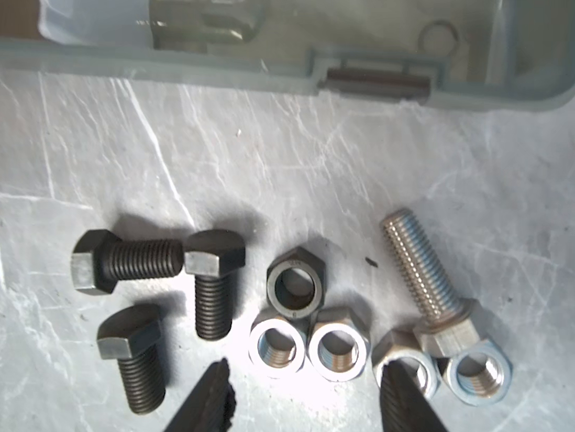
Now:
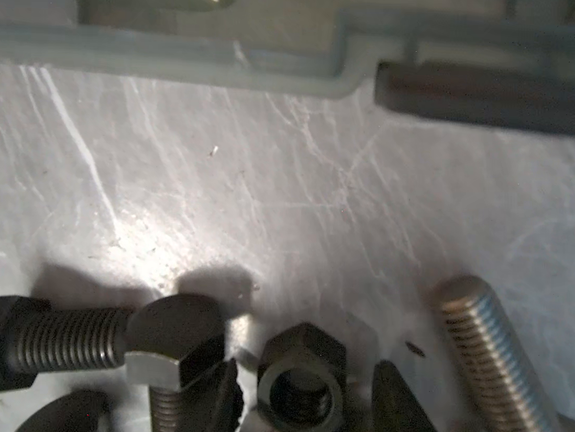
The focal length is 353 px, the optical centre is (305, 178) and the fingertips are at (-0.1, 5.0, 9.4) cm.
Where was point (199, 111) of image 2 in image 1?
[229, 107]
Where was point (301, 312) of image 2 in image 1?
[295, 240]
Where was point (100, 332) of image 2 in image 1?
[163, 251]
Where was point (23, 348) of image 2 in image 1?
[113, 261]
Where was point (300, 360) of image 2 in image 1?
[293, 264]
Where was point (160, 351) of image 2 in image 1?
[207, 251]
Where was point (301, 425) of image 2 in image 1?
[295, 308]
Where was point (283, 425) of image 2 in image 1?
[282, 309]
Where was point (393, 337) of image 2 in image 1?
[357, 255]
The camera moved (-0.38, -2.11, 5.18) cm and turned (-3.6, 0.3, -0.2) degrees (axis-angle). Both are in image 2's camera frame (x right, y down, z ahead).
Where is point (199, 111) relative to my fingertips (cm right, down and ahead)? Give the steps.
In image 1: (229, 107)
Lens distortion: small, but non-square pixels can throw off triangulation
Depth ≈ 10.0 cm
Right of the camera = (x - centre x) * depth / focal length = (199 - 305) * 10.0 / 353 = -3.0 cm
Down from the camera = (y - centre y) * depth / focal length = (111 - 178) * 10.0 / 353 = -1.9 cm
From the fingertips = (right, down, depth) - fingertips = (-3.0, -1.9, 10.0) - (-0.1, 5.0, 9.4) = (-2.9, -6.9, 0.6) cm
Between the fingers? no
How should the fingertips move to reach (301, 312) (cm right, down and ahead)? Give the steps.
In image 1: (295, 240)
Lens distortion: small
With the camera's turn undone = (295, 240) rotated by (3.6, -0.3, 0.2) degrees = (293, 217)
Disparity in y = 217 - 312 = -95 px
Pixels from centre = 217 - 178 = 39 px
Depth = (focal length * move down - pixels from centre * move ahead) / disparity = (353 * (-2.11) - 39 * 5.18) / (-95) = (-744.83 - 202.02) / (-95) = -946.85 / (-95) = 10.0 cm
Right of the camera ≈ -0.1 cm
Down from the camera ≈ 3.5 cm
From the fingertips = (right, down, depth) - fingertips = (-0.1, 3.5, 10.0) - (-0.1, 5.0, 9.4) = (0.0, -1.5, 0.6) cm
Between the fingers? maybe
